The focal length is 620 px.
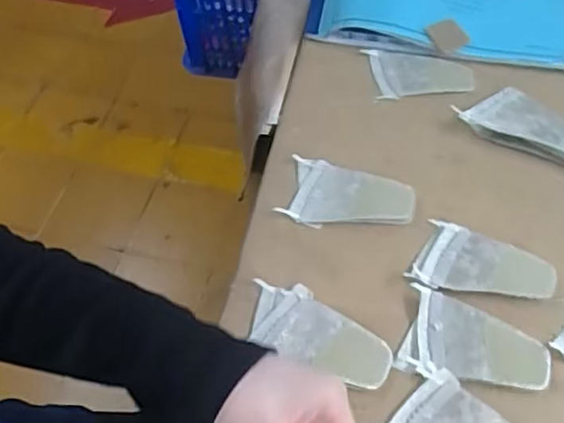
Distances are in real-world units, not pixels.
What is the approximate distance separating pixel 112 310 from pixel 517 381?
0.264m

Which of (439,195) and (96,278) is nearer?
(96,278)

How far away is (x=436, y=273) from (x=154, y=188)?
992 mm

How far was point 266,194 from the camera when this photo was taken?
19.53 inches

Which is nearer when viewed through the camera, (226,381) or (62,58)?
(226,381)

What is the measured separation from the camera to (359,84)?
558 millimetres

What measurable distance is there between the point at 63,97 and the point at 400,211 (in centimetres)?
113.2

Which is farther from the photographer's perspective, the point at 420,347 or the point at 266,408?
the point at 420,347

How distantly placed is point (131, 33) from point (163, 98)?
170 millimetres

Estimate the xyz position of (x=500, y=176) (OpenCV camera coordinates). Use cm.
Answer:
(18.2, -2.9, 50.0)

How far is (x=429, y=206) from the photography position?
49.4 cm

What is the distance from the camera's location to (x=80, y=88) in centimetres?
140.1

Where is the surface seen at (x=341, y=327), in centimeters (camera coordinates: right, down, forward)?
(4.1, 8.0, 43.0)

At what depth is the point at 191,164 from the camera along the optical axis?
51.86 inches

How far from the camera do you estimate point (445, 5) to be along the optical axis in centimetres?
58.4

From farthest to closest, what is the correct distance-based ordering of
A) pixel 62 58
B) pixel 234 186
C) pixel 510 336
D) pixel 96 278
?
pixel 62 58, pixel 234 186, pixel 510 336, pixel 96 278

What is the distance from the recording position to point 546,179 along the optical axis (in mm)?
495

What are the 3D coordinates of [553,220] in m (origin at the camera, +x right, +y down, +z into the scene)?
(0.217, 0.007, 0.478)

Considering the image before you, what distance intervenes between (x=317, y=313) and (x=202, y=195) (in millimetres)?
903

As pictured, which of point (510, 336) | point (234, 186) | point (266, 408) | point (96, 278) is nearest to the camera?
point (266, 408)

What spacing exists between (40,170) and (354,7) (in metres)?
1.102

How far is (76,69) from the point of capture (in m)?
1.418

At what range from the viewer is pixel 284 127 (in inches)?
21.09
